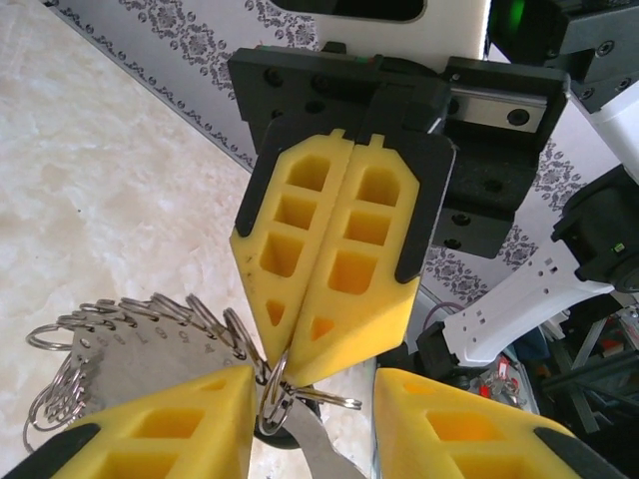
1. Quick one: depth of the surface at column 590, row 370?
In camera coordinates, the surface at column 590, row 370 has a depth of 3.149 m.
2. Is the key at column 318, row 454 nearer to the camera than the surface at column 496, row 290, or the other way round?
The nearer to the camera, of the surface at column 496, row 290 and the key at column 318, row 454, is the key at column 318, row 454.
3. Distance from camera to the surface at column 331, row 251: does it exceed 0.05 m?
Yes.
